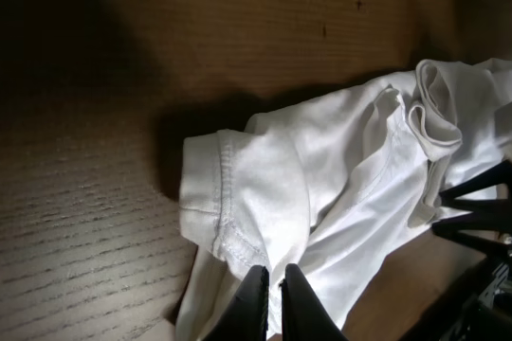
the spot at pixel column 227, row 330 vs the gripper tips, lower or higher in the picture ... Lower.
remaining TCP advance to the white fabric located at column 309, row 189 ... 7.9 centimetres.
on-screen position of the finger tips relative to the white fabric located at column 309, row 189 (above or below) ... Below.
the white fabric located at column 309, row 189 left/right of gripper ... Right.
